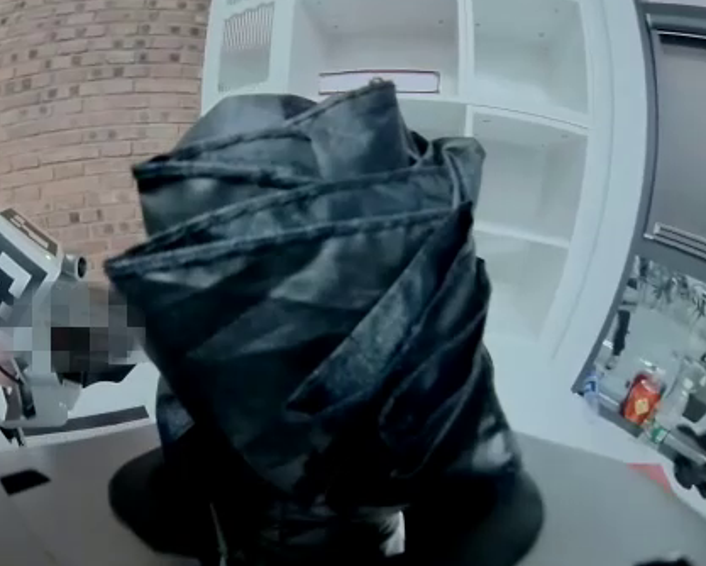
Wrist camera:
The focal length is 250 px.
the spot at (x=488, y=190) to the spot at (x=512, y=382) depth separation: 10 inches.
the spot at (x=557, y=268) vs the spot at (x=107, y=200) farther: The spot at (x=107, y=200).
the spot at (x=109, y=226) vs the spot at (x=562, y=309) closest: The spot at (x=562, y=309).
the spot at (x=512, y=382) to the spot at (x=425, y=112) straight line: 24 inches.
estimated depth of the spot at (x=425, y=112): 21 inches.
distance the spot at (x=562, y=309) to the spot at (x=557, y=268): 4 inches.
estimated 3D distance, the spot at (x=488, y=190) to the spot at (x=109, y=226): 51 inches.
